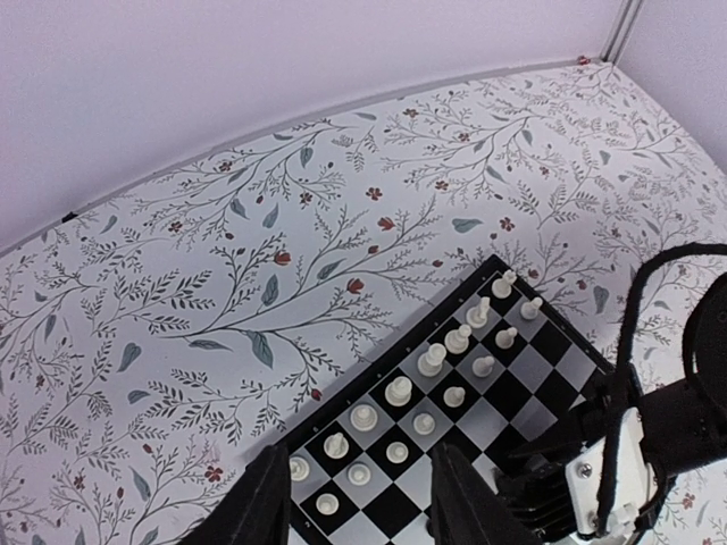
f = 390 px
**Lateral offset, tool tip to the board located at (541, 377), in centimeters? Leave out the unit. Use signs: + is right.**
14.8

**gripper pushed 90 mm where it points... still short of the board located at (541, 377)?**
yes

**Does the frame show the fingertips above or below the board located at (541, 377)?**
below

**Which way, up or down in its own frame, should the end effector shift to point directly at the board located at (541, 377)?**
down

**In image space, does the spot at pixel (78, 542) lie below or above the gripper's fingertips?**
below

